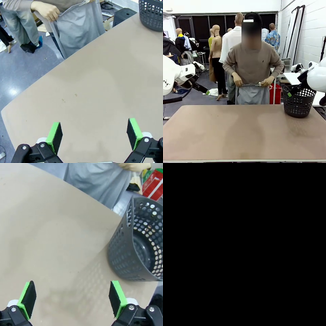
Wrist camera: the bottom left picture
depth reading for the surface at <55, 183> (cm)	55
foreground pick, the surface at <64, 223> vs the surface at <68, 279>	surface at <68, 279>
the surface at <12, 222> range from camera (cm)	45
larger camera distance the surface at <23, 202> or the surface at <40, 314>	surface at <23, 202>
